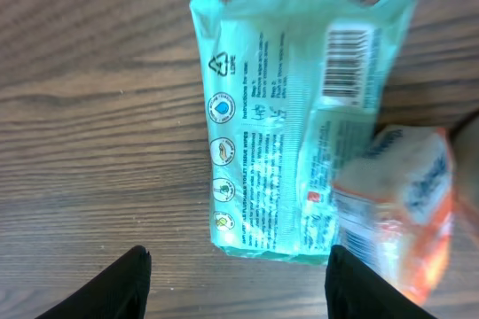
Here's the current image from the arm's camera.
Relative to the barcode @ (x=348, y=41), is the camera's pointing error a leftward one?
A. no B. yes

B.

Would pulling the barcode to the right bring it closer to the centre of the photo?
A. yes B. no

B.

